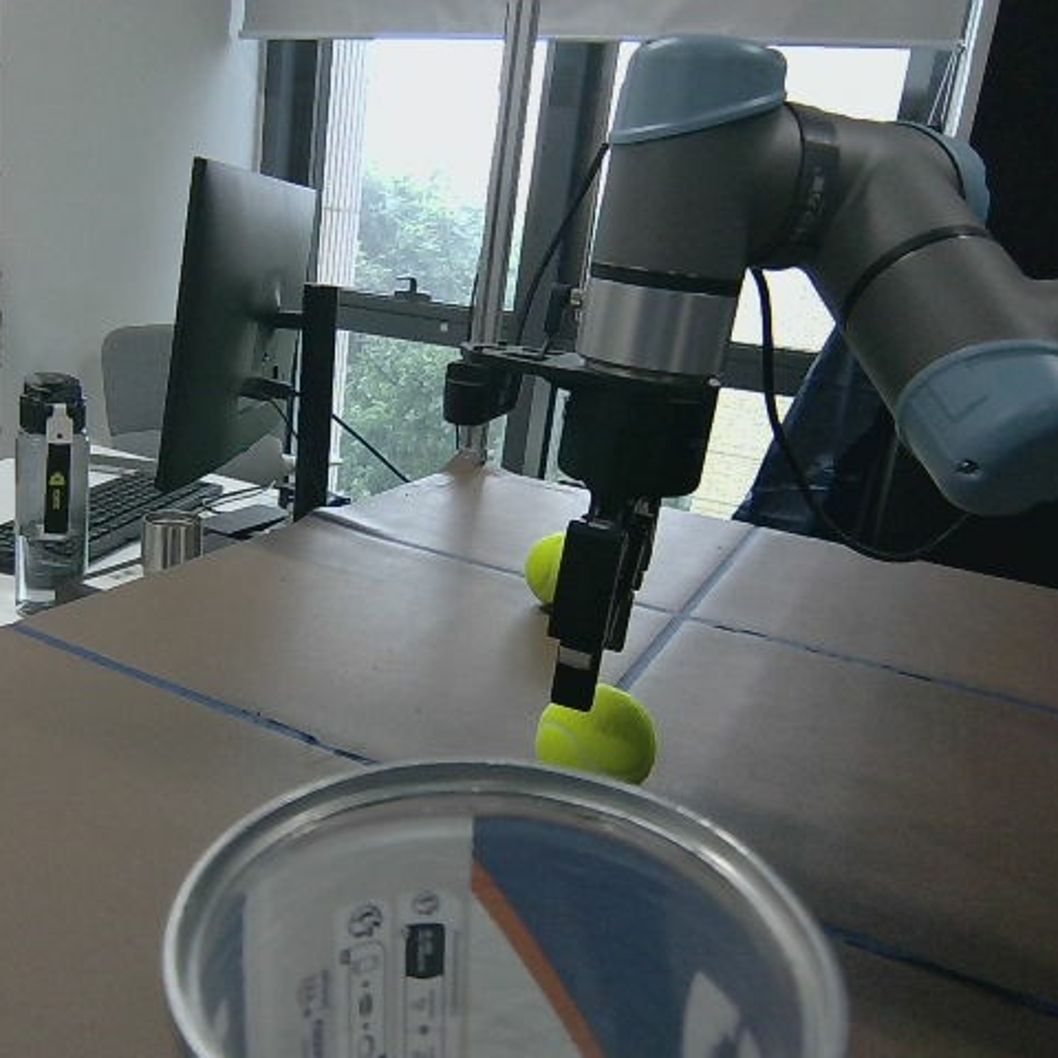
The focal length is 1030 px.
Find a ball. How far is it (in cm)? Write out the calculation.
Pixel: (609, 739)
Opposite edges: (540, 715), (656, 741)
Apparent size = √((656 - 540)² + (741 - 715)²) = 119 px
Actual size ≈ 6.6 cm
Distance from the camera = focal length × actual size / apparent size = 1030 × 6.6 / 119 = 57.1 cm
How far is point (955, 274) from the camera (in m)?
0.422
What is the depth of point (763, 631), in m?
0.901
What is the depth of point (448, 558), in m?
1.011
